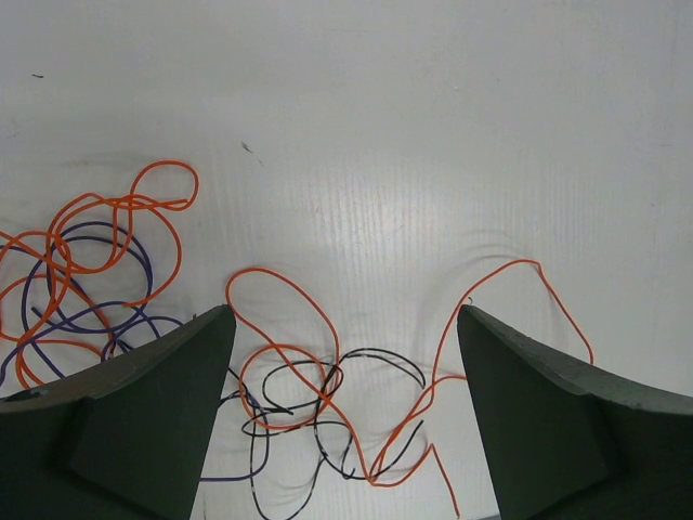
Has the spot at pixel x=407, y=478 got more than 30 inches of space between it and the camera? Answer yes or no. no
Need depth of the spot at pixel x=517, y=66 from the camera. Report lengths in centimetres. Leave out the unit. 26.5
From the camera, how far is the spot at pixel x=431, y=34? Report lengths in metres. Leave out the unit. 0.251
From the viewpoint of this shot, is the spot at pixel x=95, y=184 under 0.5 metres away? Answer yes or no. yes
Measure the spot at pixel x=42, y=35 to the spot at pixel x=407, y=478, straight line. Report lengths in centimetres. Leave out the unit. 33.8
